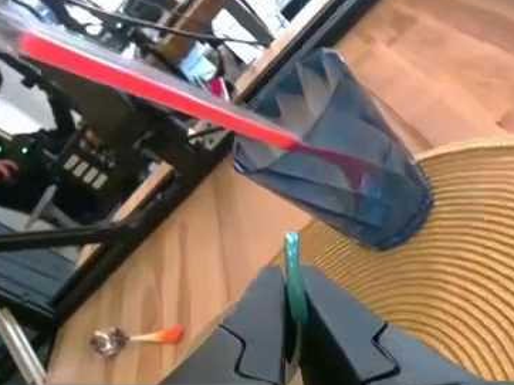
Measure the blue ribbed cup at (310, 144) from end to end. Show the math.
True span: about 13.1 cm
Edge pixels: (268, 86), (386, 249)
Span in pixels = sqrt((386 - 268)^2 + (249 - 86)^2) = 201 px
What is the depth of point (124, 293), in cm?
61.4
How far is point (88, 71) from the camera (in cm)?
14.3
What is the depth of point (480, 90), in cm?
32.9
